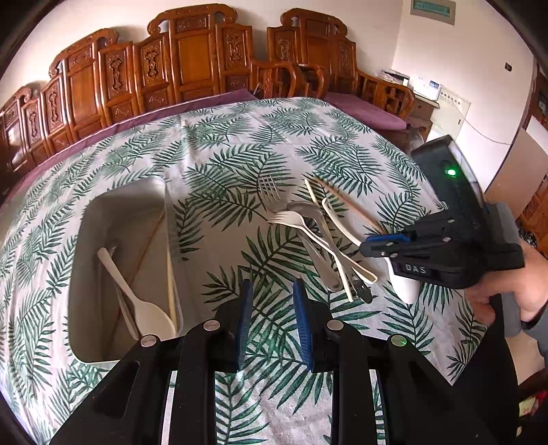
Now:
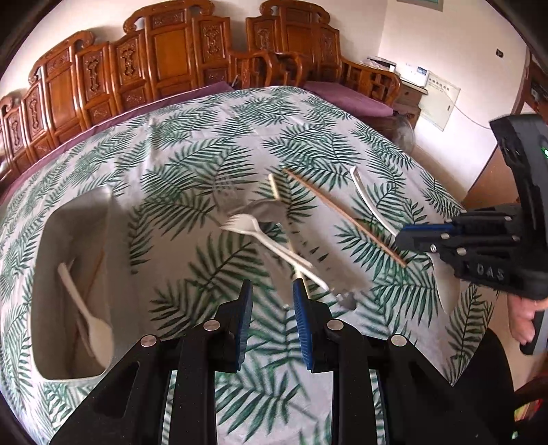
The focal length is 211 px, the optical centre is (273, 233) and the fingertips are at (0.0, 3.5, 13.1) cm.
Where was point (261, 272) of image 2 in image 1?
[307, 261]
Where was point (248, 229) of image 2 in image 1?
[295, 223]
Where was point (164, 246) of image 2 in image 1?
[215, 236]
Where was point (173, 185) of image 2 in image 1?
[217, 183]
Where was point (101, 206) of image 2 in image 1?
[150, 196]
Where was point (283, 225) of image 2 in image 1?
[321, 223]
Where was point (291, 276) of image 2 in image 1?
[331, 265]
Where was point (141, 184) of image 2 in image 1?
[184, 180]
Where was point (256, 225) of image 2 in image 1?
[302, 220]
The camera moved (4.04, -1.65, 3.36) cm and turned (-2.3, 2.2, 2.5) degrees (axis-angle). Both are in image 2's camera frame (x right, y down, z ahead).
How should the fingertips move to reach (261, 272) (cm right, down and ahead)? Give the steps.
Match in image 1: (307, 261)
Lens distortion: small
Without the rotation = (307, 261) rotated by (2.3, -2.2, -2.5) degrees = (300, 251)
Shift in x = 300 - 261 = 39 px
Pixels from centre = 300 - 273 = 27 px
Depth = (focal length · move right - pixels from centre · move ahead) / shift = (211 · 4.04 - 27 · 3.36) / 39 = (852.44 - 90.72) / 39 = 761.72 / 39 = 19.5 cm
Right of the camera = (x - centre x) · depth / focal length = (261 - 273) · 19.5 / 211 = -1.1 cm
Down from the camera = (y - centre y) · depth / focal length = (272 - 233) · 19.5 / 211 = 3.6 cm
Offset = (right, down, depth) - fingertips = (-1.1, 3.6, 19.5) - (0.0, 3.5, 13.1) = (-1.1, 0.1, 6.4) cm
Between the fingers? no
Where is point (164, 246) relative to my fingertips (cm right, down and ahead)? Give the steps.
Match in image 1: (215, 236)
Lens distortion: too large to triangulate
Depth ≈ 20.7 cm
Right of the camera ≈ -11.8 cm
Down from the camera ≈ 1.4 cm
Offset = (right, down, depth) - fingertips = (-11.8, 1.4, 20.7) - (0.0, 3.5, 13.1) = (-11.8, -2.1, 7.6) cm
Between the fingers? no
